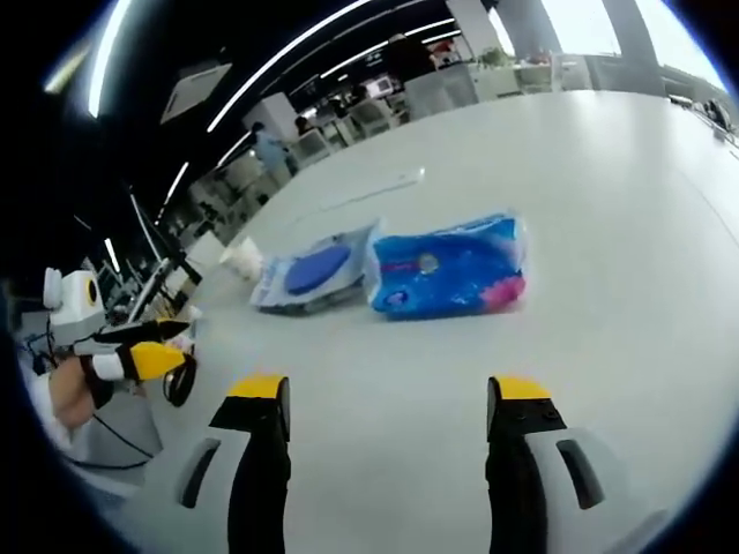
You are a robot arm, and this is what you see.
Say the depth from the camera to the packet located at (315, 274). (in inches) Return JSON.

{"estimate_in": 11.4}

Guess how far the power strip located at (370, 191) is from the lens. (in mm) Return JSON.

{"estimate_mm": 443}

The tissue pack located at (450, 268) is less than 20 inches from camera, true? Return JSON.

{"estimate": true}

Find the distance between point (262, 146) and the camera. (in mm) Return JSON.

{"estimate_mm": 3065}

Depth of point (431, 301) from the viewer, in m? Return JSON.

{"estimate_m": 0.192}

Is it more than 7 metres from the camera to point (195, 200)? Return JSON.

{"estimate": false}

